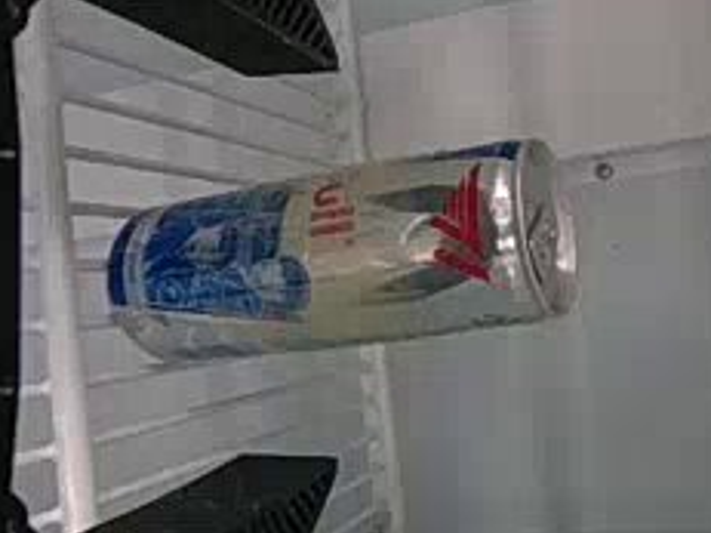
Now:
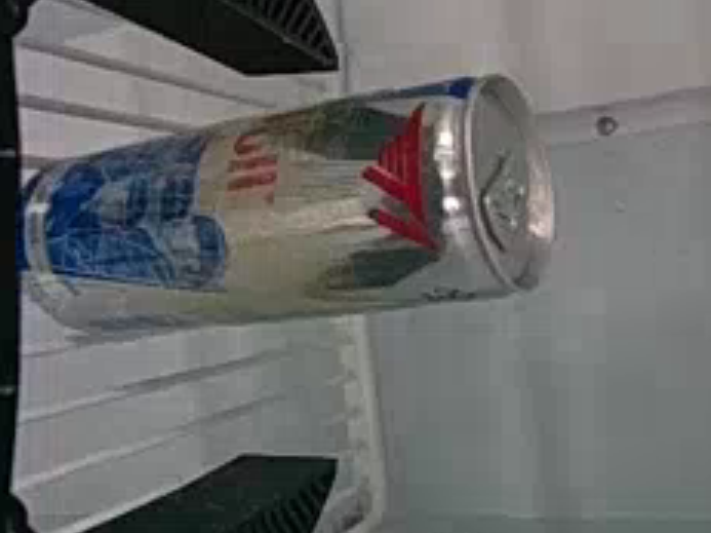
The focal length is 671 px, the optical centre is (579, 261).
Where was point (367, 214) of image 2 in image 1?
[433, 253]
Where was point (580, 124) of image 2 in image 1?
[581, 170]
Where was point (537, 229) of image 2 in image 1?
[562, 265]
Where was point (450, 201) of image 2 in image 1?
[504, 243]
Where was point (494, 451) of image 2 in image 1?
[503, 471]
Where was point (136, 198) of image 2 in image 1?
[228, 243]
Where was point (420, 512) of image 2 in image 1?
out of view
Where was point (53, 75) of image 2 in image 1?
[90, 128]
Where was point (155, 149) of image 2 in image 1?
[240, 200]
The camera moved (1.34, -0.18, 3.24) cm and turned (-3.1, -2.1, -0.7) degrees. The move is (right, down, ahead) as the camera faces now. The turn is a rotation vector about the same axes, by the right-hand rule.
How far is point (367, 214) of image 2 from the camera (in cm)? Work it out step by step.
In image 1: (433, 253)
Lens distortion: small
Corrected for the turn = (433, 253) rotated by (3.1, 2.1, 0.7) degrees = (459, 215)
Parallax in x = 459 - 367 = 92 px
Pixels from centre = 459 - 579 = -120 px
Depth = (focal length × move right - pixels from centre × move ahead) / parallax = (671 × 1.34 - (-120) × 3.24) / 92 = (899.14 - (-388.8)) / 92 = 1287.94 / 92 = 14.0 cm
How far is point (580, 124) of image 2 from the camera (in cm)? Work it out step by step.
In image 1: (581, 170)
Lens distortion: small
Corrected for the turn = (581, 170) rotated by (3.1, 2.1, 0.7) degrees = (607, 133)
Parallax in x = 607 - 580 = 27 px
Pixels from centre = 607 - 579 = 28 px
Depth = (focal length × move right - pixels from centre × move ahead) / parallax = (671 × 1.34 - 28 × 3.24) / 27 = (899.14 - 90.72) / 27 = 808.42 / 27 = 29.9 cm
